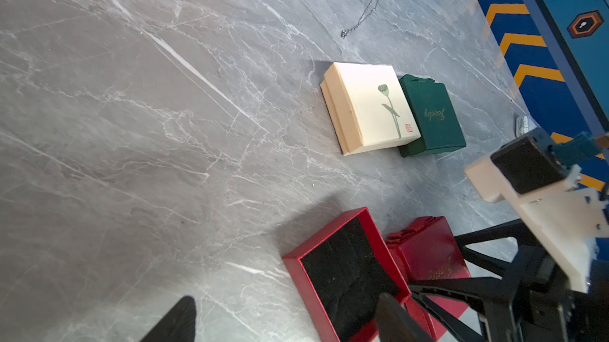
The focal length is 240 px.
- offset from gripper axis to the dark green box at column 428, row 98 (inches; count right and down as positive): 6.8, -1.1
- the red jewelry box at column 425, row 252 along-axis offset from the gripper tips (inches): 4.8
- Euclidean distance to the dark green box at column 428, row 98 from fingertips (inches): 11.8
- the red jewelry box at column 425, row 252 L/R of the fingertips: right
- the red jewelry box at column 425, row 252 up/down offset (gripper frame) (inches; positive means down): 3.6
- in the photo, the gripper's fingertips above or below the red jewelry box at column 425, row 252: below
